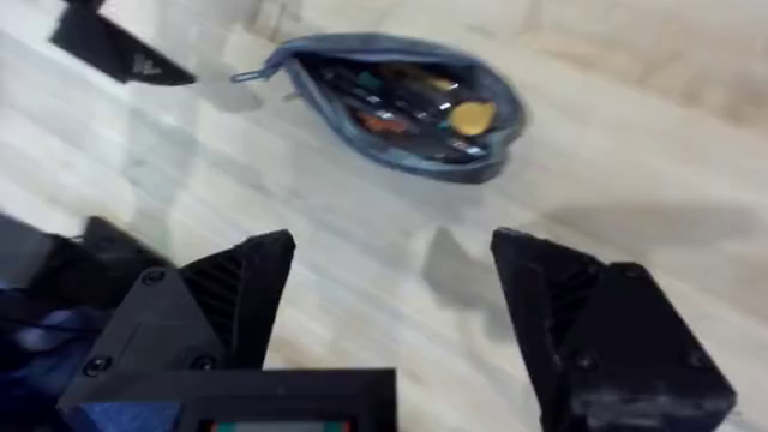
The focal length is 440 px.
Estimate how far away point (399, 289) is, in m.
0.442
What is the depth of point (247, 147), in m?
0.494
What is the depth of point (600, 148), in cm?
38.6
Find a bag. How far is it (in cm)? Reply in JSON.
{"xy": [358, 47], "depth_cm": 35.9}
